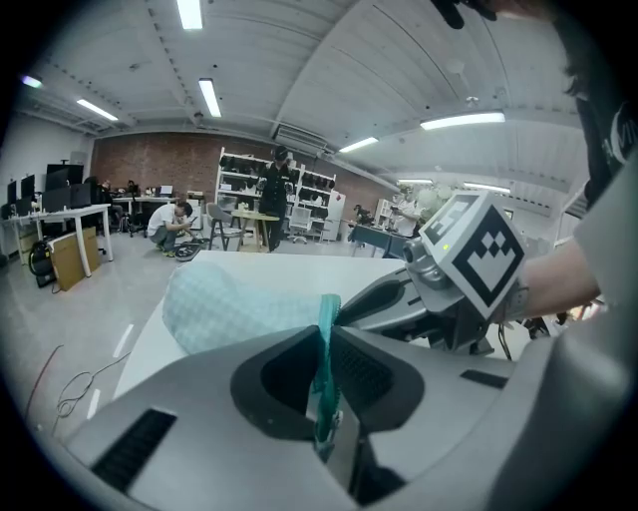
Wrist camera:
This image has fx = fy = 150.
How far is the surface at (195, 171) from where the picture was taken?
2.898m.
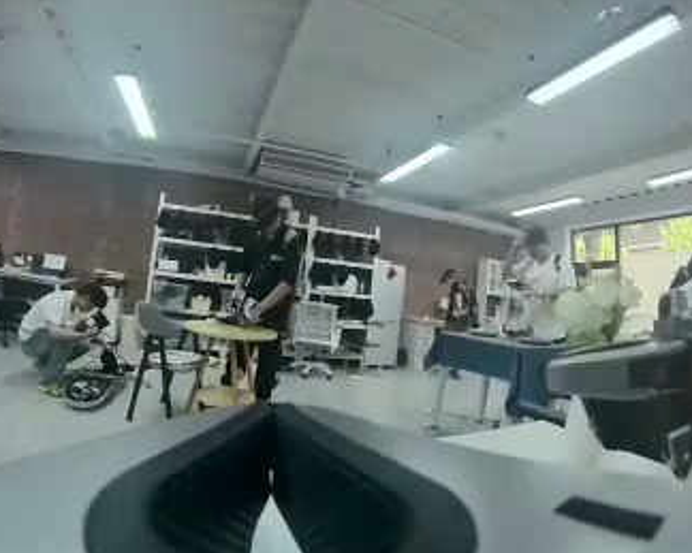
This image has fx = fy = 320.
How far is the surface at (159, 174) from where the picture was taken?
3.897m.
